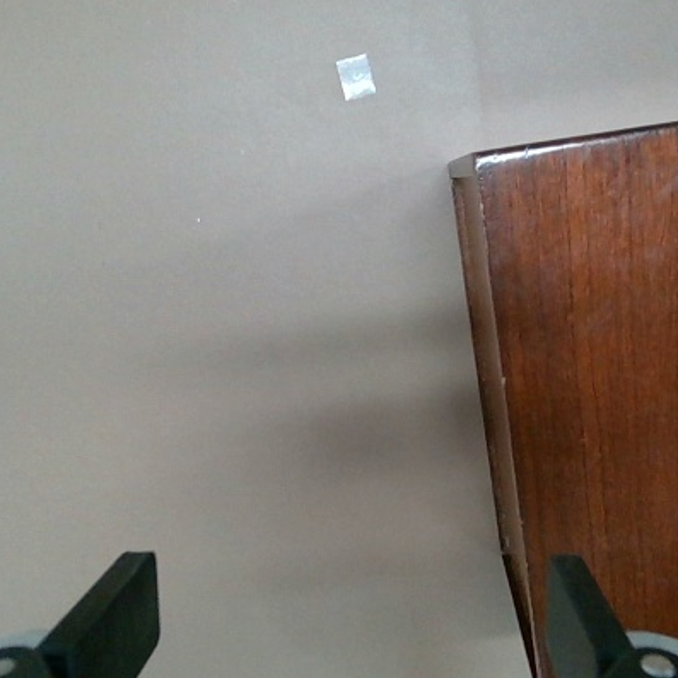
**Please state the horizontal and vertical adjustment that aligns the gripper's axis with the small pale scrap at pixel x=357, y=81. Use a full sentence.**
Move the gripper 18 mm to the left and 214 mm up.

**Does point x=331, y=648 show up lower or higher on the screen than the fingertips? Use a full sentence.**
Point x=331, y=648 is lower in the 2D image.

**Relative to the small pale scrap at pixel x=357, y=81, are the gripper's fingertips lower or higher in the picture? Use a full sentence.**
The gripper's fingertips are lower in the picture.

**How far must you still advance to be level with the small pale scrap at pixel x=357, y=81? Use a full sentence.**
The approach-axis offset between the TCP and the small pale scrap at pixel x=357, y=81 is 360 mm.

